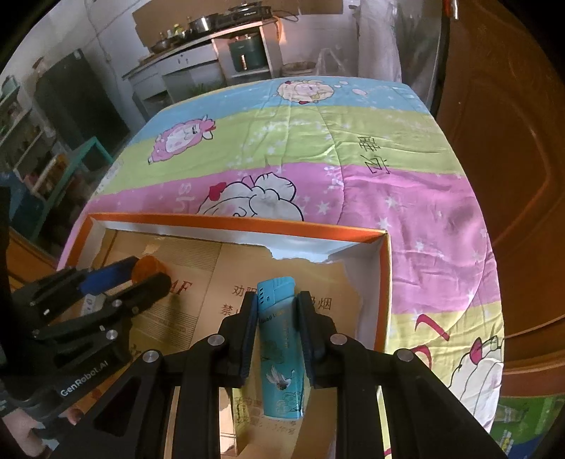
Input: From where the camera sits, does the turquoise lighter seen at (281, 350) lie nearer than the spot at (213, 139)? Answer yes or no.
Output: Yes.
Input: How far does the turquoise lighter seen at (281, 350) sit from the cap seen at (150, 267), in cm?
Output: 11.8 cm.
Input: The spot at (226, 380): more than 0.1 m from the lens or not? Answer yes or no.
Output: No.
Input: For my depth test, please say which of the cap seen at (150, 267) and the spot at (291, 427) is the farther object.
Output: The cap seen at (150, 267).
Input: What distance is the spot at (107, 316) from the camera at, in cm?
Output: 8.4 cm.
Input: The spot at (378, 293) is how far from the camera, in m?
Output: 0.104 m.
